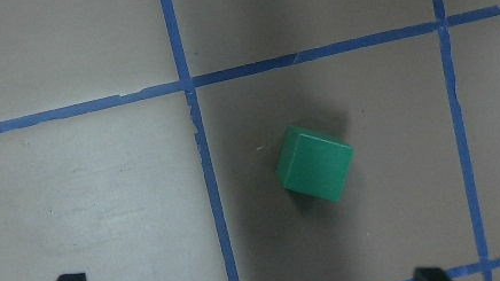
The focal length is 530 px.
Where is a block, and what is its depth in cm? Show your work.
Pixel: (314, 161)
Edges: (281, 155), (346, 172)
Span in the image = √((346 − 281)² + (172 − 155)²) = 67 px
Actual span ≈ 5.8 cm
Distance from the camera = focal length × actual span / span in the image = 530 × 5.8 / 67 = 45.9 cm
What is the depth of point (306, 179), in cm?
45.2
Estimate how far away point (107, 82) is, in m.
0.487
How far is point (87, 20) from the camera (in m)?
0.482
